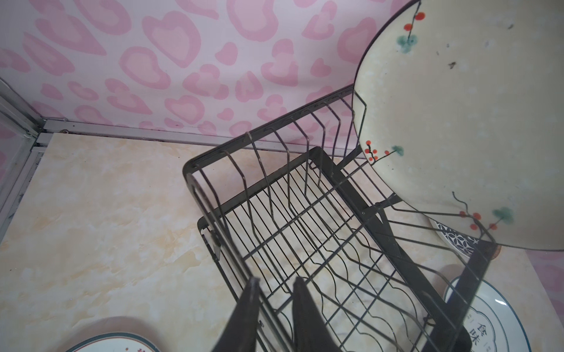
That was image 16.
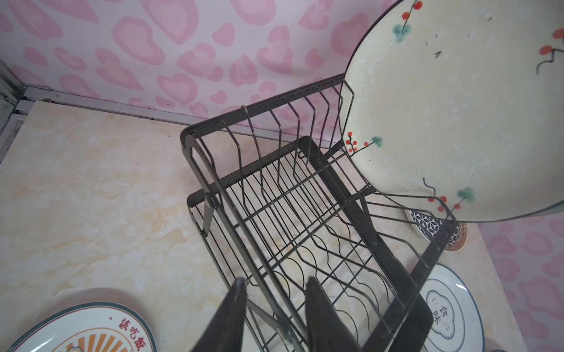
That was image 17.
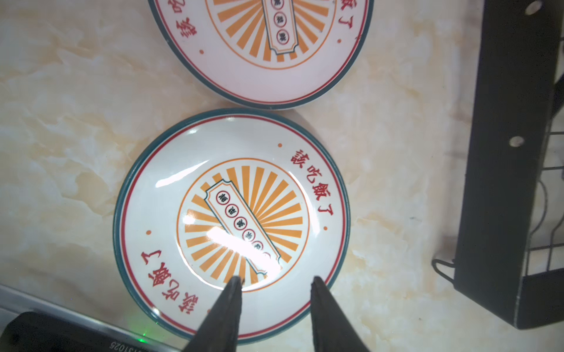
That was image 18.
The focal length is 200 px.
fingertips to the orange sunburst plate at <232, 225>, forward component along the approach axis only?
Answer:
Around 8.8cm to go.
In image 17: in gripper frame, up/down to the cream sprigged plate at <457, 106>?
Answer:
A correction of 6.1cm up.
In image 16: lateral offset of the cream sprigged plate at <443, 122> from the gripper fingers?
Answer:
14.9cm to the right.
